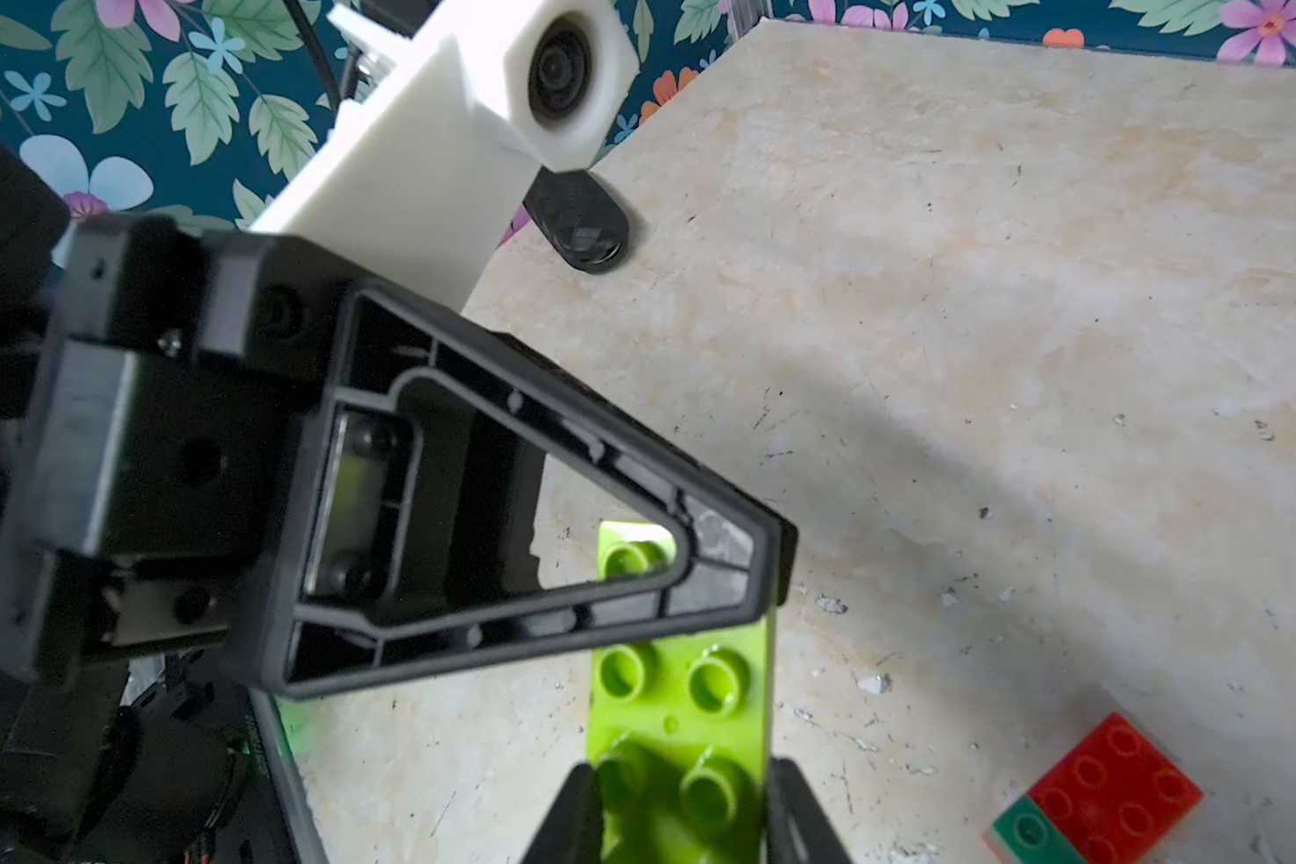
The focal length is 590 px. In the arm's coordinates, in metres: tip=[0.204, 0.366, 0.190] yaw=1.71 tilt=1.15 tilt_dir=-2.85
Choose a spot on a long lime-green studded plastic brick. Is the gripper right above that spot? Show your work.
Long lime-green studded plastic brick: pixel (682, 694)
Where the gripper would land: (668, 792)
Offset right in the image ≈ 0.005 m
Offset up in the image ≈ 0.010 m
Image right, in the arm's axes = (cos(yaw), sin(yaw)) = (cos(1.71), sin(1.71)) = (-0.139, 0.990)
Image up, in the arm's axes = (-sin(yaw), cos(yaw)) = (-0.990, -0.139)
Move = offset right · image right + offset up · image up = 0.005 · (-0.139, 0.990) + 0.010 · (-0.990, -0.139) = (-0.011, 0.004) m
New position = tip + move = (0.204, 0.366) + (-0.011, 0.004) = (0.193, 0.370) m
Length of the move = √((-0.011)² + 0.004²) = 0.012 m
Lined up (within 0.02 m)? 0.012 < 0.02, so yes
